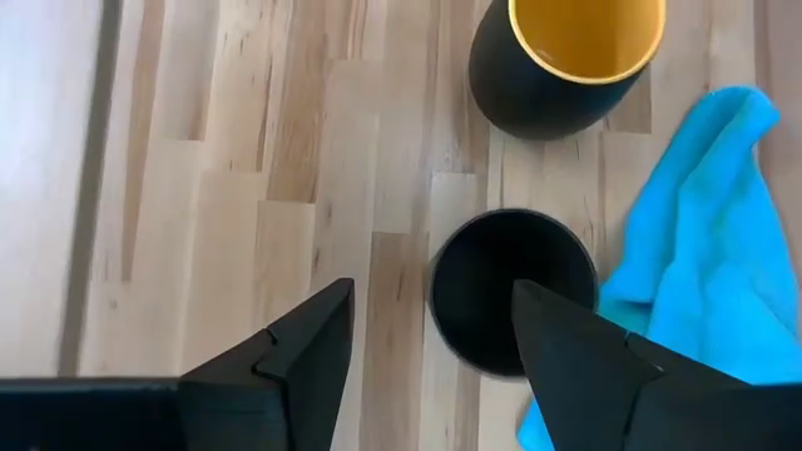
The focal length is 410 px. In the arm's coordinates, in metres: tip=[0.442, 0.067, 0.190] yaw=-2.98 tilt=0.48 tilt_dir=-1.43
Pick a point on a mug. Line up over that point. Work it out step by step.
Mug: pixel (564, 51)
Spot straight below the gripper: (415, 290)
Gap right in the image ≈ 0.110 m
Gap up in the image ≈ 0.172 m
Image right, in the arm's axes = (cos(yaw), sin(yaw)) = (cos(-2.98), sin(-2.98)) = (-0.987, -0.161)
Image up, in the arm's axes = (-sin(yaw), cos(yaw)) = (0.161, -0.987)
Move = gap right * image right + gap up * image up = 0.110 * (-0.987, -0.161) + 0.172 * (0.161, -0.987) = (-0.081, -0.187) m
Target = tip + move = (0.442, 0.067) + (-0.081, -0.187) = (0.361, -0.120) m
Length of the move = sqrt((-0.081)^2 + (-0.187)^2) = 0.204 m
Lined up before moving (within 0.02 m)? 0.204 >= 0.02, so no
